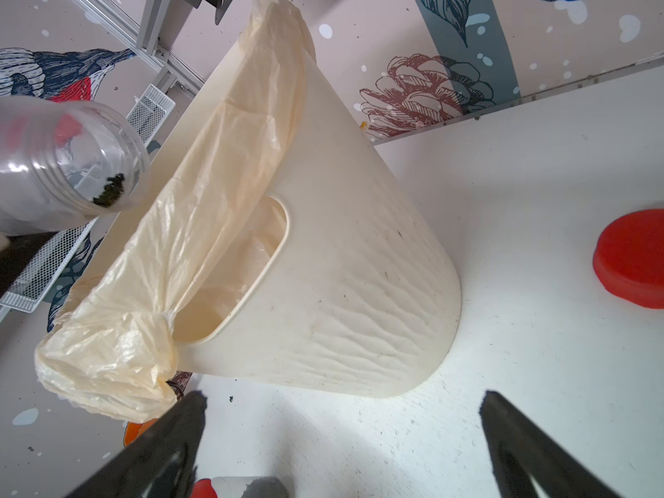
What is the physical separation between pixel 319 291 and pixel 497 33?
41.2 centimetres

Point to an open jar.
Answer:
(26, 164)

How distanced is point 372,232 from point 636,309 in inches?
8.85

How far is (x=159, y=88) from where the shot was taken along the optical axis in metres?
0.658

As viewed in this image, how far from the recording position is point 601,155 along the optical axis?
0.921ft

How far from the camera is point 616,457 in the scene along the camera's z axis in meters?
0.194

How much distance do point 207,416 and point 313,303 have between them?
21.16 inches

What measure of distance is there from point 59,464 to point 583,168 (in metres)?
1.025

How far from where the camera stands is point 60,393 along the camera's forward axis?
0.159 metres

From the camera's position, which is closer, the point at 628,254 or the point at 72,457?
the point at 628,254

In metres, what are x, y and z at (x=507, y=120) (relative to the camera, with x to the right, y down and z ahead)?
(0.244, -0.167, 0.379)

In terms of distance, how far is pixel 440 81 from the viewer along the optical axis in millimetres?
445

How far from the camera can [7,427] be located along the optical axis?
557 mm

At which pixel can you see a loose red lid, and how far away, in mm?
(661, 259), 199 mm

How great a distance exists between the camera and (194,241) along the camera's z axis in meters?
0.120

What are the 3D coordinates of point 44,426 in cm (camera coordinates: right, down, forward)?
(-58.3, 33.5, 58.9)

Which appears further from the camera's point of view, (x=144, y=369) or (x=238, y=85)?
(x=144, y=369)

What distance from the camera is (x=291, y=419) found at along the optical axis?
41.6cm

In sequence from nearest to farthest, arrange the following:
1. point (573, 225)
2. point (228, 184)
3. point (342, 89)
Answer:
point (228, 184) → point (573, 225) → point (342, 89)
